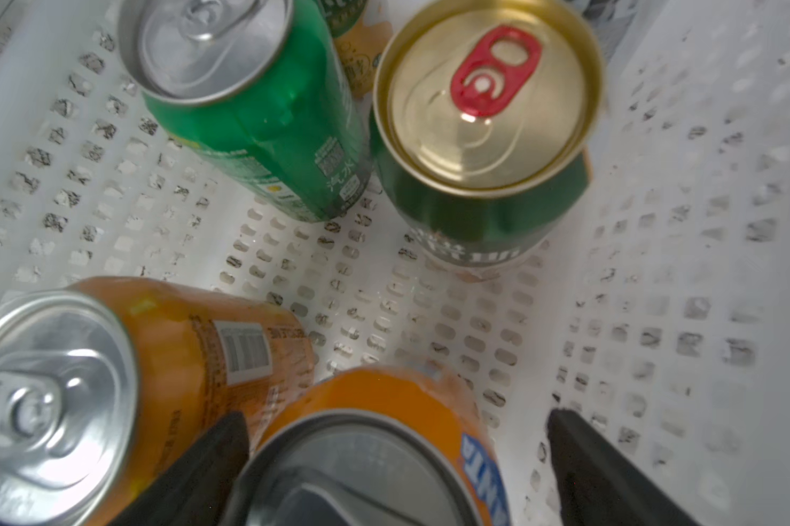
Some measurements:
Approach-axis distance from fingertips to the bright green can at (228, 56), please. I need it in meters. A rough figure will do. approx. 0.05 m
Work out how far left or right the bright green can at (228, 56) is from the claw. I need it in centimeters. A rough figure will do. left by 5 cm
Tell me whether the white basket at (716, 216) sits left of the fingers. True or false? false
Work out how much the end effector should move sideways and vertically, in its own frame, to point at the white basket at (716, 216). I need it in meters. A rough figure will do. right by 0.10 m, up by 0.04 m
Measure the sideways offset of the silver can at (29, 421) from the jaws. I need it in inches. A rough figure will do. left by 3 in
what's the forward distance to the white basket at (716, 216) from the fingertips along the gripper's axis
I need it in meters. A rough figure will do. approx. 0.04 m
